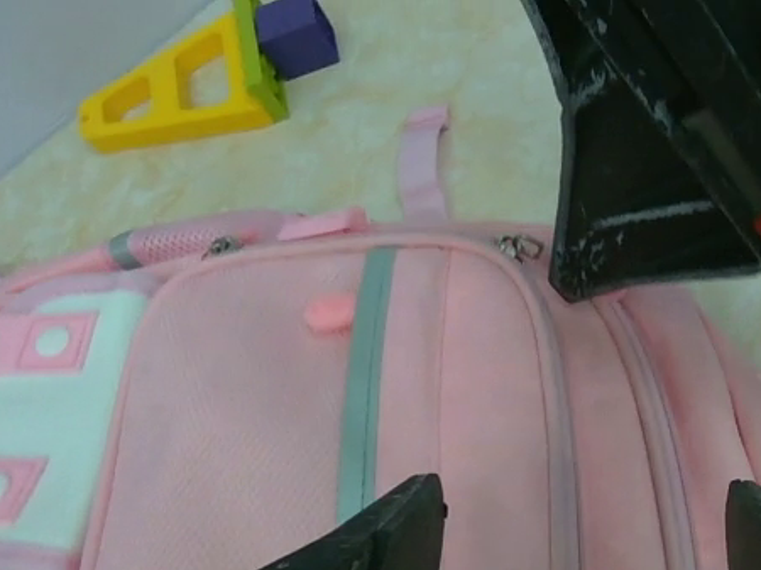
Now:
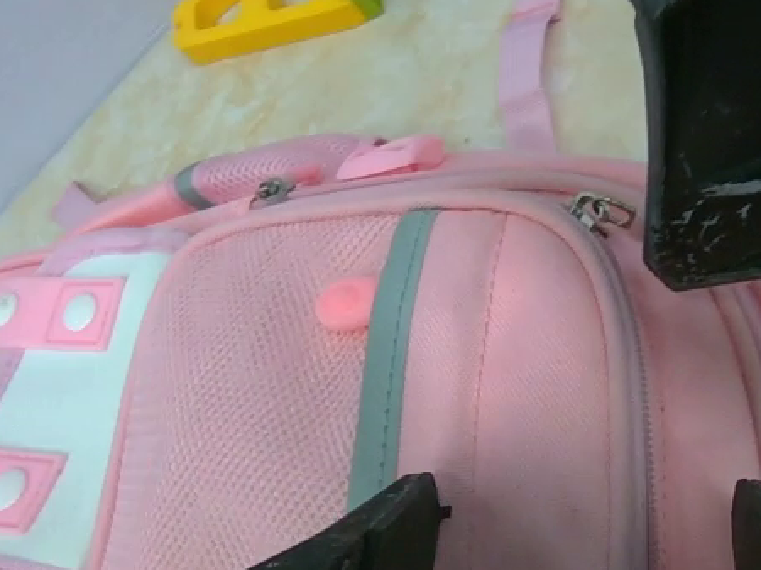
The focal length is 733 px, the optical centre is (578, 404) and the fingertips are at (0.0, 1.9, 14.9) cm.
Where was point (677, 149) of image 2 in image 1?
[576, 198]
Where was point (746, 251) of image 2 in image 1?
[621, 267]
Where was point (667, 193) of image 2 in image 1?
[569, 228]
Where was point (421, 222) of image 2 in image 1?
[385, 255]
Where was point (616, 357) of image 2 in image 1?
[546, 353]
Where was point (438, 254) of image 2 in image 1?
[402, 276]
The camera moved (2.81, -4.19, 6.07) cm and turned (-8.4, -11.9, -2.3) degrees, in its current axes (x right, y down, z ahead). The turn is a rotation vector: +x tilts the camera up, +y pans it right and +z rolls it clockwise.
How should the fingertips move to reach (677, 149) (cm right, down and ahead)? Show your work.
In image 1: (576, 198)
Lens distortion: small
Without the rotation = (576, 198) rotated by (8.4, 11.9, 2.3) degrees = (746, 73)
Shift in y = 73 − 149 = -76 px
Pixels from centre = 73 − 404 = -331 px
Depth = (focal length × move down − pixels from centre × move ahead) ÷ shift = (733 × (-4.19) − (-331) × 6.07) ÷ (-76) = (-3071.27 − (-2009.17)) ÷ (-76) = -1062.1 ÷ (-76) = 14.0 cm
Right of the camera = (x − centre x) × depth ÷ focal length = (677 − 578) × 14.0 ÷ 733 = 1.9 cm
Down from the camera = (y − centre y) × depth ÷ focal length = (149 − 404) × 14.0 ÷ 733 = -4.9 cm
Offset = (right, down, depth) − fingertips = (1.9, -4.9, 14.0) − (0.0, 1.9, 14.9) = (1.9, -6.8, -0.9) cm
Would the fingertips close on that exact spot? no
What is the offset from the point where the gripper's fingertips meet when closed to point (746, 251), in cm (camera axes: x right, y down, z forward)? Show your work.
In image 1: (621, 267)
Lens distortion: small
Without the rotation = (621, 267) rotated by (8.4, 11.9, 2.3) degrees = (791, 149)
Shift in y = 149 − 251 = -102 px
Pixels from centre = 149 − 404 = -255 px
Depth = (focal length × move down − pixels from centre × move ahead) ÷ shift = (733 × (-4.19) − (-255) × 6.07) ÷ (-102) = (-3071.27 − (-1547.85)) ÷ (-102) = -1523.42 ÷ (-102) = 14.9 cm
Right of the camera = (x − centre x) × depth ÷ focal length = (746 − 578) × 14.9 ÷ 733 = 3.4 cm
Down from the camera = (y − centre y) × depth ÷ focal length = (251 − 404) × 14.9 ÷ 733 = -3.1 cm
Offset = (right, down, depth) − fingertips = (3.4, -3.1, 14.9) − (0.0, 1.9, 14.9) = (3.4, -5.0, 0.0) cm
Would the fingertips close on that exact spot? no
